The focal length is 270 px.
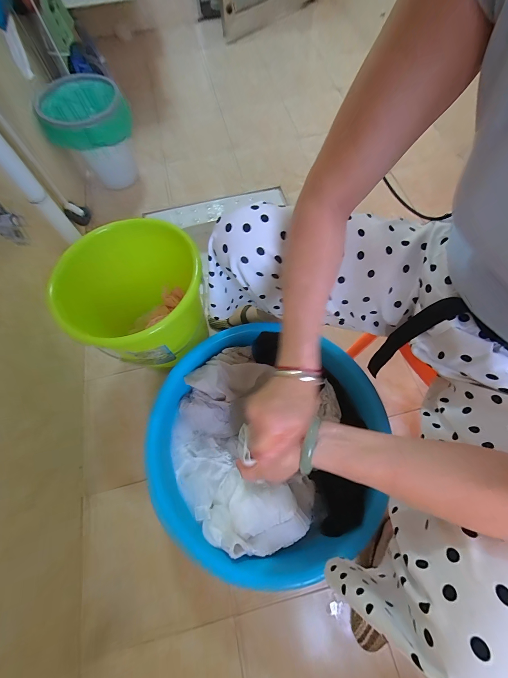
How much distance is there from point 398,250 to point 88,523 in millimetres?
852

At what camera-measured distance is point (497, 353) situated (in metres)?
0.33

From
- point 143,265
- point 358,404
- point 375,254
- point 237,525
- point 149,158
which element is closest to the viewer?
point 375,254

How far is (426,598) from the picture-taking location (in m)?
0.24

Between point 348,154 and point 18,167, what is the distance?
0.76 m

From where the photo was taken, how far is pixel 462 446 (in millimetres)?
273

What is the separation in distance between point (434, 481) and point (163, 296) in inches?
29.30

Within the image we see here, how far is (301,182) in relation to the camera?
3.707 ft

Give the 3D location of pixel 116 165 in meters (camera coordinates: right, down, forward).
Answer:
(-0.510, -0.642, 1.006)

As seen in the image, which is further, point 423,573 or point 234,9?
point 234,9

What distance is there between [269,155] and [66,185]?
0.81m

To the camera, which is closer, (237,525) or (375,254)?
(375,254)

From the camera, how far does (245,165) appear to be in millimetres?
1064

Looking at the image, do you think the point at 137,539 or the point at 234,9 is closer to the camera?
the point at 137,539

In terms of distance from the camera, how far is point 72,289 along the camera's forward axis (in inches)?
26.79

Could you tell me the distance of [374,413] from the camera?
0.54 metres

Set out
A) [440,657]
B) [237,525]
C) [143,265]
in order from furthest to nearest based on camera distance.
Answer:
[143,265], [237,525], [440,657]

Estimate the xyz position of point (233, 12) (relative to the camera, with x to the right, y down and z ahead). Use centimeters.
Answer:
(-11.8, -187.5, 155.8)

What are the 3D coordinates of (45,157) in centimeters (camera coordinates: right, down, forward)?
(-70.9, -61.5, 92.2)

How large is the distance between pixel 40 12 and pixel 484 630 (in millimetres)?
1660

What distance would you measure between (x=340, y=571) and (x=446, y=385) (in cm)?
32.9

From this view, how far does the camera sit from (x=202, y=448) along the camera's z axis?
24.02 inches

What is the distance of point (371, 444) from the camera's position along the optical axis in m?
0.30
